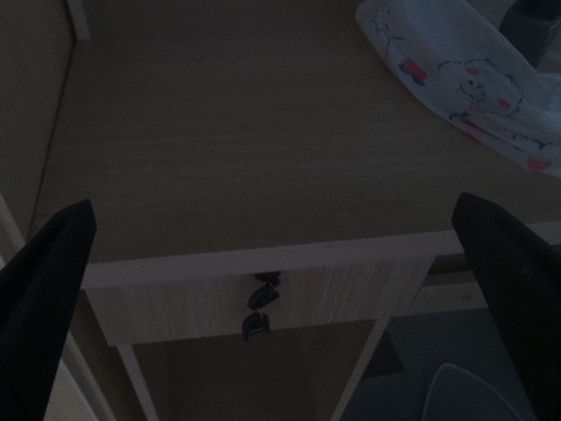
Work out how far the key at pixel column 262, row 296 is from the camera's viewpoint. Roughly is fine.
I'd say 0.37 metres.
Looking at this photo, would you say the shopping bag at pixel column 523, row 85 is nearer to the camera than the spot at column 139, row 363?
yes
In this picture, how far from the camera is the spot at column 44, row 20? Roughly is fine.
That's 0.40 metres.
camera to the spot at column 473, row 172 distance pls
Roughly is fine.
Depth: 0.41 metres.
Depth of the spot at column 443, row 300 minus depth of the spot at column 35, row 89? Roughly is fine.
The gap is 0.11 metres.
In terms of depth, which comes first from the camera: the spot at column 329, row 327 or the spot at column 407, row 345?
The spot at column 329, row 327.
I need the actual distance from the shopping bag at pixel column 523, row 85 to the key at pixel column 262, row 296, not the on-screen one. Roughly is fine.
Looks like 0.26 metres.
